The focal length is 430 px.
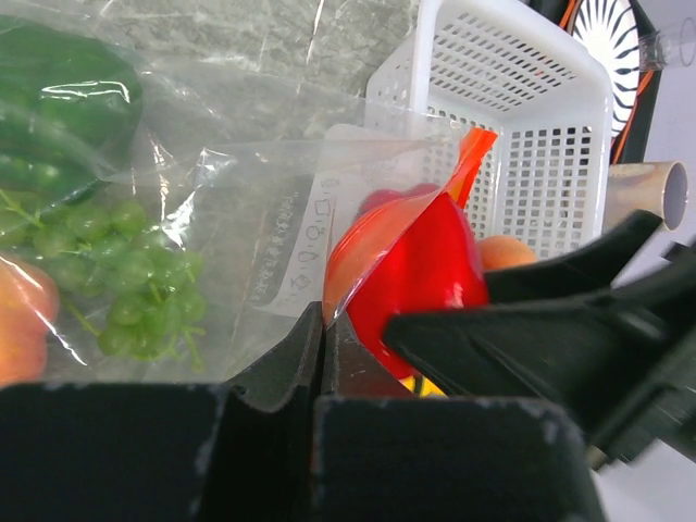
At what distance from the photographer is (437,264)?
17.6 cm

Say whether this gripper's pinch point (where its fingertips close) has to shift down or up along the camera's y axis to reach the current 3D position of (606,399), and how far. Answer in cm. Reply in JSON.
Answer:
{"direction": "down", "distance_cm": 2.9}

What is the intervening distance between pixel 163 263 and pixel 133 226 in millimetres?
27

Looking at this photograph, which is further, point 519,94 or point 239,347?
point 519,94

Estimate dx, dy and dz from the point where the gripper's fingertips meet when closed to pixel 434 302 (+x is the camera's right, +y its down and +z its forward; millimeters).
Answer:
(42, -2, 24)

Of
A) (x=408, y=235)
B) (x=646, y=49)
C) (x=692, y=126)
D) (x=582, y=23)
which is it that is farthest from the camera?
(x=692, y=126)

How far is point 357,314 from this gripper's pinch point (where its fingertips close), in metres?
0.03

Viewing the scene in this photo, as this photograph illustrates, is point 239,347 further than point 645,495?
No

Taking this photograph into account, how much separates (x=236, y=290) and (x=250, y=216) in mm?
56

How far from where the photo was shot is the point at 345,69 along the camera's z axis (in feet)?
1.15

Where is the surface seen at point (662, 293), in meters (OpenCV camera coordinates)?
(0.095, 0.009, 0.127)

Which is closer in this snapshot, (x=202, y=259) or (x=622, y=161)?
(x=202, y=259)

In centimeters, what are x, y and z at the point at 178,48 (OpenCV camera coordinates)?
(-10.9, -14.0, 27.4)

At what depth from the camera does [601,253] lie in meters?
0.21

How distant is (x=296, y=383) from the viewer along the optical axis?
0.264 feet

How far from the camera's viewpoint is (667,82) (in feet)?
2.35

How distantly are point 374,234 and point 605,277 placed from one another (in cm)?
12.0

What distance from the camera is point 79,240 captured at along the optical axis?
0.734 ft

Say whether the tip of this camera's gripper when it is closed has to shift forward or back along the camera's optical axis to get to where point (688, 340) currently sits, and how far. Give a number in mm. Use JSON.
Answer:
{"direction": "back", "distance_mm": 27}

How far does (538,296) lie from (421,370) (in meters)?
0.09

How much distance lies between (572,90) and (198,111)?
0.34 metres

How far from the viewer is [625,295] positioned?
13.4 centimetres

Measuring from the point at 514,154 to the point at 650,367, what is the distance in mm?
379

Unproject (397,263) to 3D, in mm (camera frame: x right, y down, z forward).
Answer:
(21, 0, 180)

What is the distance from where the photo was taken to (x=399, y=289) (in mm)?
177

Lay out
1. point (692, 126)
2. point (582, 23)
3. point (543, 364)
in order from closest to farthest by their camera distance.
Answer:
point (543, 364), point (582, 23), point (692, 126)

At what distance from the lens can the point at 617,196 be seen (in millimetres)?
520
